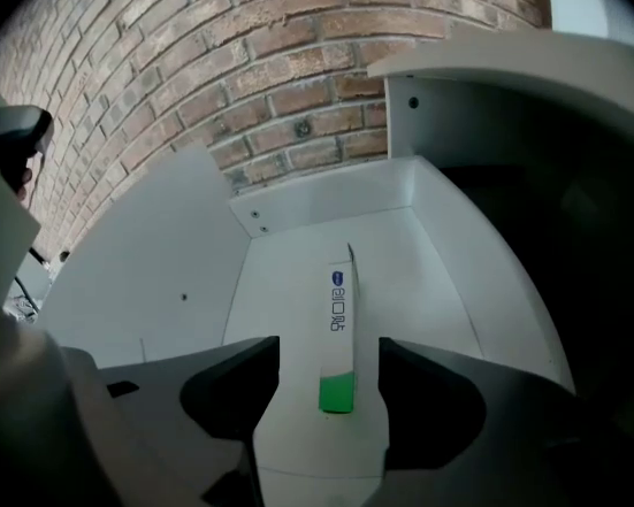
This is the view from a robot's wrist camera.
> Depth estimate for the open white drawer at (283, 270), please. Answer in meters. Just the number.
0.248
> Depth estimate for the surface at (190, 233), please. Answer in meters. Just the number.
0.182
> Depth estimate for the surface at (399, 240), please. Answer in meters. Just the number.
0.224
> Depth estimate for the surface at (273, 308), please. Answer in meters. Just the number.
0.217
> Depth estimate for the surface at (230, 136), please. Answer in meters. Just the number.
0.309
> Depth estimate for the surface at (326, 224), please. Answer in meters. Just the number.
0.277
